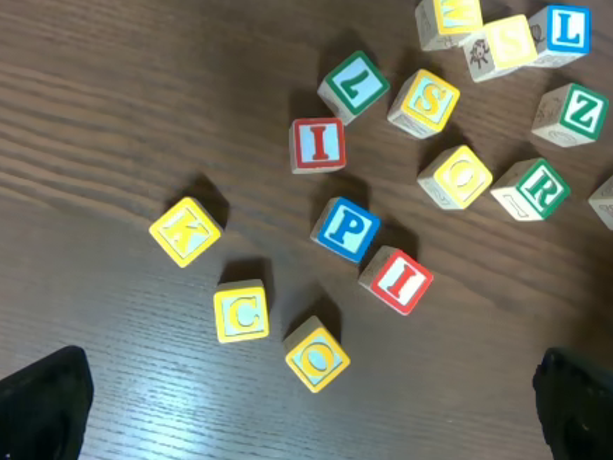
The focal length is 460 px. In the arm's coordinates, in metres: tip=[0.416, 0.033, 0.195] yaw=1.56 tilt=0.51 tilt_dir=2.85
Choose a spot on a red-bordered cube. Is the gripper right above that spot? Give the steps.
Red-bordered cube: pixel (394, 276)
Where the gripper would land: (261, 279)
Offset right in the image ≈ 0.080 m
Offset up in the image ≈ 0.003 m
Image right, in the arm's axes = (cos(yaw), sin(yaw)) = (cos(1.56), sin(1.56)) = (0.011, 1.000)
Image up, in the arm's axes = (-sin(yaw), cos(yaw)) = (-1.000, 0.011)
Move = offset right × image right + offset up × image up = 0.080 × (0.011, 1.000) + 0.003 × (-1.000, 0.011) = (-0.002, 0.080) m
New position = tip + move = (0.416, 0.033) + (-0.002, 0.080) = (0.414, 0.113) m
Length of the move = √((-0.002)² + 0.080²) = 0.080 m
Lined up (within 0.02 m)? 0.080 ≥ 0.02, so no
